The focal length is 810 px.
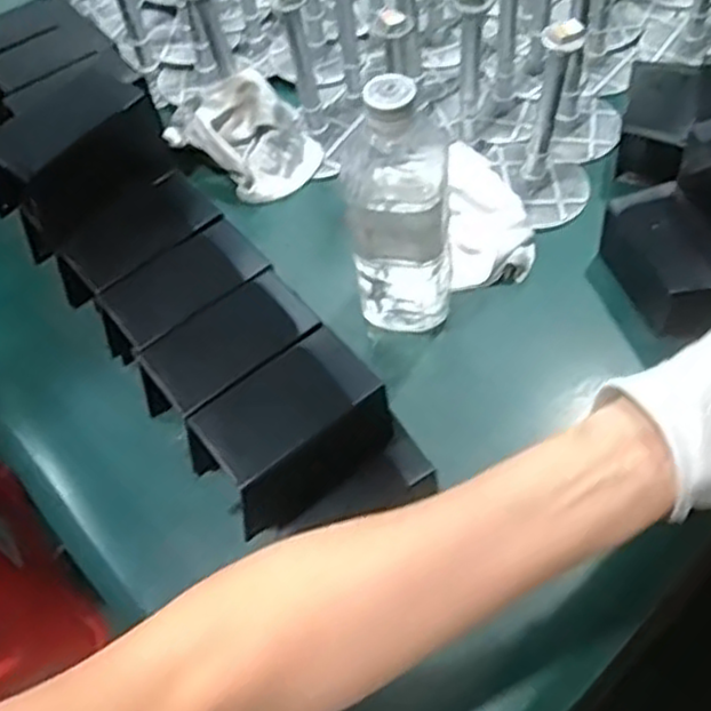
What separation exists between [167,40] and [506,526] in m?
0.65

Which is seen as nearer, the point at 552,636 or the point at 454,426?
the point at 552,636

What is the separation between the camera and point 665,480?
36.6cm

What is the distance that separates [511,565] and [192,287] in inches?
9.83

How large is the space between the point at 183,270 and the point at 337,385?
0.13 metres

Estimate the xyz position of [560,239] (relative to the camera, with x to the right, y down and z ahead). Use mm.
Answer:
(163, -92, 628)

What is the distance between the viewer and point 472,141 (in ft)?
2.27

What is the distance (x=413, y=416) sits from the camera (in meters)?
0.55

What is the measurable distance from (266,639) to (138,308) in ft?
0.73

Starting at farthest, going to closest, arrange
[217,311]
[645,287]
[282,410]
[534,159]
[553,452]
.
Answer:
[534,159] → [645,287] → [217,311] → [282,410] → [553,452]

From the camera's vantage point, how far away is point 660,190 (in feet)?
1.89

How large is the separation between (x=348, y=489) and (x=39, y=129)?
0.29 metres

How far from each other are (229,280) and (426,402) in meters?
0.16

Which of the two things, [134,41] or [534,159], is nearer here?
[534,159]

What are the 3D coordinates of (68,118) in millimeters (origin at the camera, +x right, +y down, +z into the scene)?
(-175, -145, 496)

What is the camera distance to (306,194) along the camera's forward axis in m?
0.69

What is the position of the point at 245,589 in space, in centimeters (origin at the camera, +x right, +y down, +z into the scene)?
(-4.8, 10.2, 36.4)

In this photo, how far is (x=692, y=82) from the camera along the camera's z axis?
0.64 meters

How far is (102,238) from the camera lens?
52.6cm

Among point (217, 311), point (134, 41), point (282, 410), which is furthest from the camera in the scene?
point (134, 41)

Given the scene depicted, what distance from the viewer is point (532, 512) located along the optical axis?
0.37 meters

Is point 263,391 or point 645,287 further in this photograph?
point 645,287

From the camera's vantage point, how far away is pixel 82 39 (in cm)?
65.5
